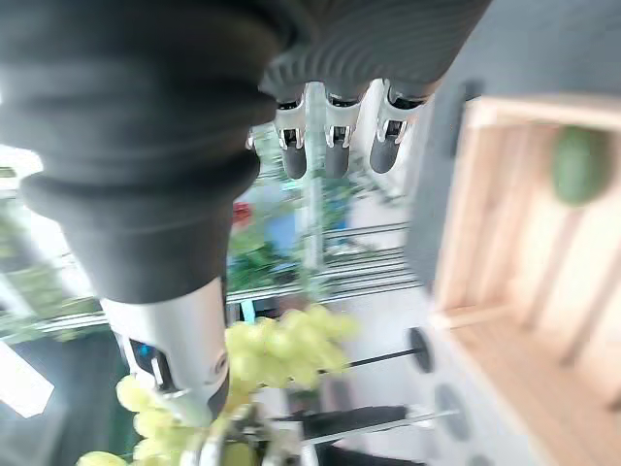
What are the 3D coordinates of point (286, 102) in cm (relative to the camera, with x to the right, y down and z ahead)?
(-0.4, -6.6, 14.0)

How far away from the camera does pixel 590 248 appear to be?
0.387 m

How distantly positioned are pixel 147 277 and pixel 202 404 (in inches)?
1.86

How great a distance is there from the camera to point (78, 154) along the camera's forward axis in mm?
49

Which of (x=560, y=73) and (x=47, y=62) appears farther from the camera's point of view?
(x=560, y=73)

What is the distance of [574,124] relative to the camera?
0.360 m

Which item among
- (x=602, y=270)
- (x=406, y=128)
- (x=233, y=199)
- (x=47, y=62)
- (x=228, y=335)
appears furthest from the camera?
(x=602, y=270)

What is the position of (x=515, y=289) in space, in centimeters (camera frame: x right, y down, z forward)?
(35.4, 6.7, 49.5)

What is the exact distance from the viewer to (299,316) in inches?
8.52

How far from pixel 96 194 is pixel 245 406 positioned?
0.215 m

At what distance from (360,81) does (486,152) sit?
1.334 ft

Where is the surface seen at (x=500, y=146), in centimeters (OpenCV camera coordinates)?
(27.5, -13.7, 41.4)

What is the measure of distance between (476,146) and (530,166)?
0.091 meters

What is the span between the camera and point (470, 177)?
417 mm

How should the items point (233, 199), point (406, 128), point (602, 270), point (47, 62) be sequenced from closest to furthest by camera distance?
point (47, 62) → point (233, 199) → point (406, 128) → point (602, 270)

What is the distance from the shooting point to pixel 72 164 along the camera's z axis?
5.0cm

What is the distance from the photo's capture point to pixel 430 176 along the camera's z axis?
2.348 ft

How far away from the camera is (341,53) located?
7.7 centimetres

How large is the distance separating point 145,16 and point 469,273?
0.537 metres

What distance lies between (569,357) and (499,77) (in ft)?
1.462

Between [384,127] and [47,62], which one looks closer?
[47,62]

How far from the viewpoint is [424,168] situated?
73.4cm

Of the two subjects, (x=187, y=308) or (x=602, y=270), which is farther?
(x=602, y=270)
